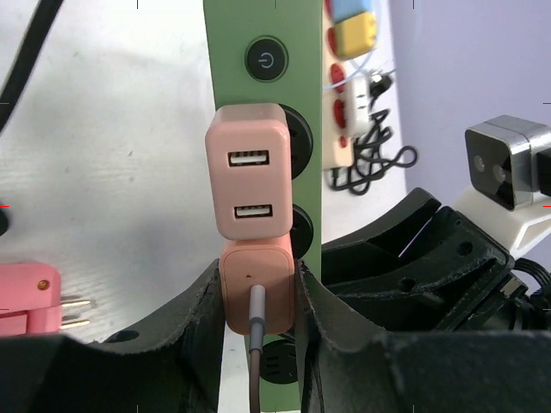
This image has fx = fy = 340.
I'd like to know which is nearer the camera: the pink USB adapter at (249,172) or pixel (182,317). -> pixel (182,317)
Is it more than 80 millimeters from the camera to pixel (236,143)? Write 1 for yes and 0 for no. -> 1
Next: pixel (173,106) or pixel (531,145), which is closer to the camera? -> pixel (531,145)
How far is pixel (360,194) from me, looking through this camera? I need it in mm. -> 494 millimeters
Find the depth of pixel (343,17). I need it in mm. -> 403 millimeters
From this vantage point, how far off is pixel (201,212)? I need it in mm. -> 289 millimeters
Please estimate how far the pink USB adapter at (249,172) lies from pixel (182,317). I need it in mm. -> 48 millimeters
